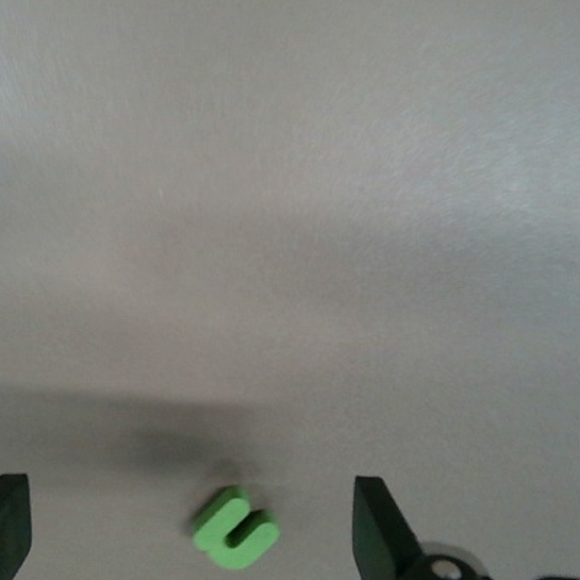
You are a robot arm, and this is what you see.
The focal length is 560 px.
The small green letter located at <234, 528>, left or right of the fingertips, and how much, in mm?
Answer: right 13
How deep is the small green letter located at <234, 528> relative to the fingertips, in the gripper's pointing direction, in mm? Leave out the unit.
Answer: 34
